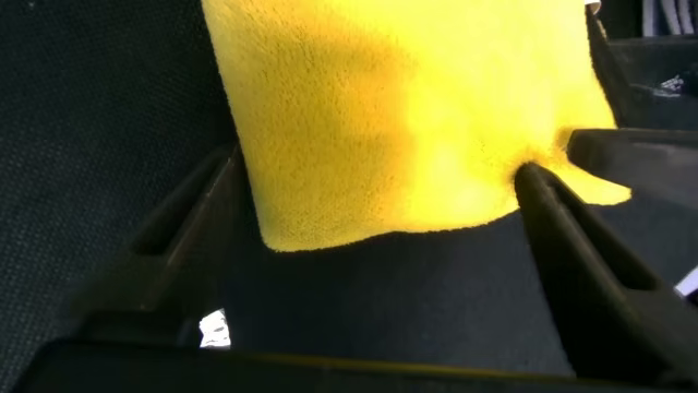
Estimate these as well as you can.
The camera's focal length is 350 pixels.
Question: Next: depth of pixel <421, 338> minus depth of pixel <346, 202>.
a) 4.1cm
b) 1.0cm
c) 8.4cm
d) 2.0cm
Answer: c) 8.4cm

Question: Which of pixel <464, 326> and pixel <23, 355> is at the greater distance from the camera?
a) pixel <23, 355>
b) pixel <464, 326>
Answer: b) pixel <464, 326>

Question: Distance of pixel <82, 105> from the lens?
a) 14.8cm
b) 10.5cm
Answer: b) 10.5cm

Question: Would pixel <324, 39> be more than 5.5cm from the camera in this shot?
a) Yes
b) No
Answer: a) Yes

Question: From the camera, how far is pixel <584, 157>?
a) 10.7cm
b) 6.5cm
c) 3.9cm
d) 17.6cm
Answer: a) 10.7cm

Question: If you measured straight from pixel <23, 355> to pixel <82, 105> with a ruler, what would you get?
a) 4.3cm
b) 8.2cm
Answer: b) 8.2cm

